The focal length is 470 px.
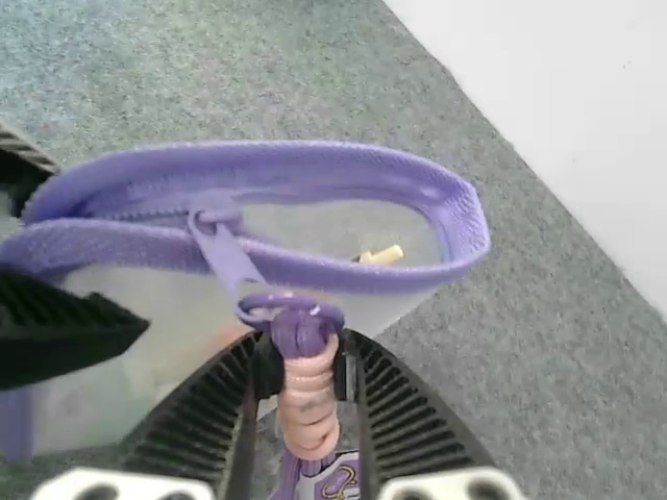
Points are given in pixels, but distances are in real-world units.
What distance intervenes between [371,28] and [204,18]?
0.16 metres

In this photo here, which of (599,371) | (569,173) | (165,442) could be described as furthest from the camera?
(569,173)

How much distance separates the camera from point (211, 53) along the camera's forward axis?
0.41m

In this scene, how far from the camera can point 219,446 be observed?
0.08 m

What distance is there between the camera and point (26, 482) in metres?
0.24

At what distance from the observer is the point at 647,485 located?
0.33 metres

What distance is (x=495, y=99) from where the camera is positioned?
19.44 inches

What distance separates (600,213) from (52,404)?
0.46 meters

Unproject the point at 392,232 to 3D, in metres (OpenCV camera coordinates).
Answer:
(0.039, -0.014, 0.373)

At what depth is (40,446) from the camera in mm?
251

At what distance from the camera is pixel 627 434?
13.47 inches

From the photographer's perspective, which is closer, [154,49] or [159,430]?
[159,430]

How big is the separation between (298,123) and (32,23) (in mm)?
225

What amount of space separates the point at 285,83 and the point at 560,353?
316 mm

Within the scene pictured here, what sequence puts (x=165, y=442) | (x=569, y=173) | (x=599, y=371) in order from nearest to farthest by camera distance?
(x=165, y=442) < (x=599, y=371) < (x=569, y=173)

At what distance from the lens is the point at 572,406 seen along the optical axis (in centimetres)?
34.2

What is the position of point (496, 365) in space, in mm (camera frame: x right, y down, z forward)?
(111, 83, 341)

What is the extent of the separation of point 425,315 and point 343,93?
215 millimetres

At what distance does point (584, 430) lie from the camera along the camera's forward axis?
33.5cm

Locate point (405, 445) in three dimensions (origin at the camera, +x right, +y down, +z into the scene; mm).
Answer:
(11, 35, 84)

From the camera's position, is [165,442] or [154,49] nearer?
[165,442]

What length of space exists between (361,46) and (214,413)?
438 millimetres

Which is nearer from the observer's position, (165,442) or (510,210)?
(165,442)
